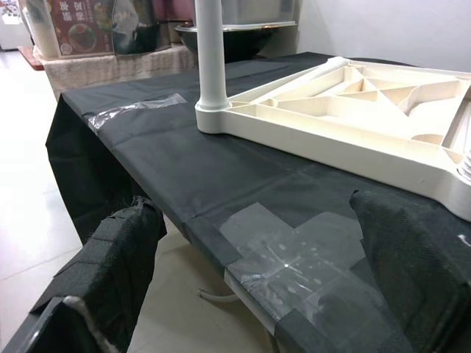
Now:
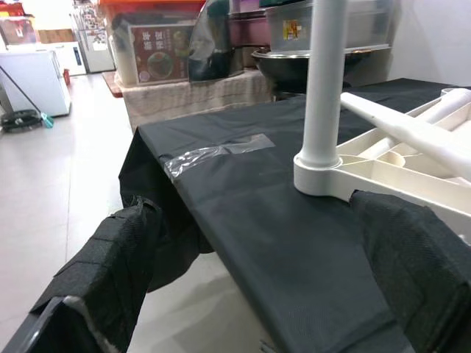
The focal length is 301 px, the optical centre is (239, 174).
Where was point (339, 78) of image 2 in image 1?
[219, 37]
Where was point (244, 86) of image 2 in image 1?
[171, 60]
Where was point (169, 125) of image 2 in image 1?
[93, 90]
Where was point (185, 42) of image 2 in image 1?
[107, 14]
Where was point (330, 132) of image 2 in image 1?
[218, 81]
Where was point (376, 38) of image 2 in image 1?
[284, 16]
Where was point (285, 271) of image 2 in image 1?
[180, 177]
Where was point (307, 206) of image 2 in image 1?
[205, 140]
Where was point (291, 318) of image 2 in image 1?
[179, 200]
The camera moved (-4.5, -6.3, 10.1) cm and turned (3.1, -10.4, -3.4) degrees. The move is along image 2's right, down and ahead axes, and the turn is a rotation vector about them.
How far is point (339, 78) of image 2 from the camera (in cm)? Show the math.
Same point in image 1: (219, 37)
Lens distortion: small
Without the rotation = (219, 37) rotated by (-3.1, 10.4, 3.4) degrees = (281, 56)
Parallax in x = 281 − 339 = -58 px
Pixels from centre = 281 − 239 = 42 px
Depth = (focal length × move right − pixels from centre × move ahead) ÷ parallax = (301 × (-4.5) − 42 × 10.1) ÷ (-58) = (-1354.5 − 424.2) ÷ (-58) = -1778.7 ÷ (-58) = 30.7 cm
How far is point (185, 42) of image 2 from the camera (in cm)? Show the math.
Same point in image 1: (107, 14)
Lens distortion: small
Without the rotation = (107, 14) rotated by (-3.1, 10.4, 3.4) degrees = (179, 37)
Parallax in x = 179 − 185 = -6 px, too small to triangulate
Depth by eye ≈ 103.9 cm
